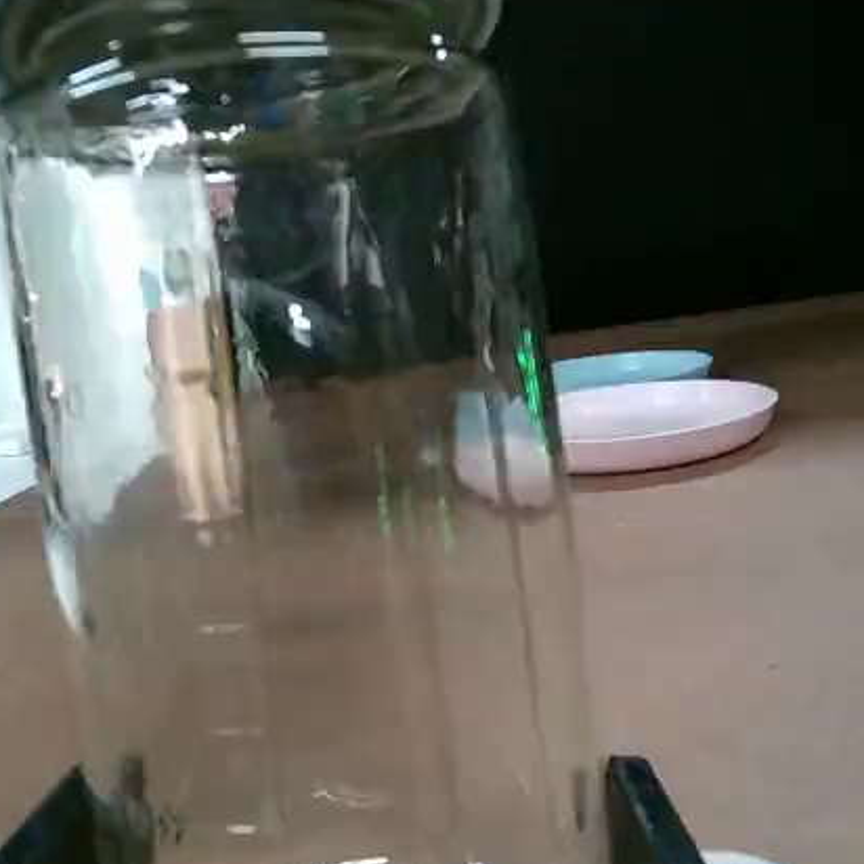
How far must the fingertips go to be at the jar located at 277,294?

Approximately 9.4 centimeters.

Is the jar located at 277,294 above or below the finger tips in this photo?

Above.

